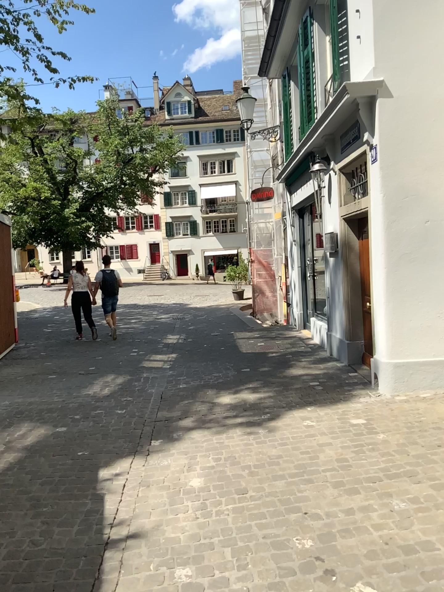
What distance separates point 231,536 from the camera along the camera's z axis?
2.54 m

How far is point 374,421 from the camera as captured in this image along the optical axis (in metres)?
4.01

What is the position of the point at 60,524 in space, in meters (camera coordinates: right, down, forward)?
(-0.94, 1.33, 2.81)

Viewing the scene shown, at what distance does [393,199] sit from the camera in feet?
15.8

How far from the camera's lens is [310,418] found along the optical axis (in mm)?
4223

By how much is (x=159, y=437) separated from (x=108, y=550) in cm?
161

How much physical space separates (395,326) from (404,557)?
2.88m

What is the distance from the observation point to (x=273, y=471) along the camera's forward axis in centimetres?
324

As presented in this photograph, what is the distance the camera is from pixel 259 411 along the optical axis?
15.0ft

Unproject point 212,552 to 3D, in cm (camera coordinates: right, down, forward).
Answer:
(-5, 128, 242)

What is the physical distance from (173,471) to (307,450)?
970 mm

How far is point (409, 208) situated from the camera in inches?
188

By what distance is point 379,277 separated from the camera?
4895 millimetres

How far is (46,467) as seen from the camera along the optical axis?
142 inches

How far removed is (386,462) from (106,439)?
7.49 feet

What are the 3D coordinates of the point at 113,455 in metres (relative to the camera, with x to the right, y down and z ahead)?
(-0.86, 1.26, 3.81)
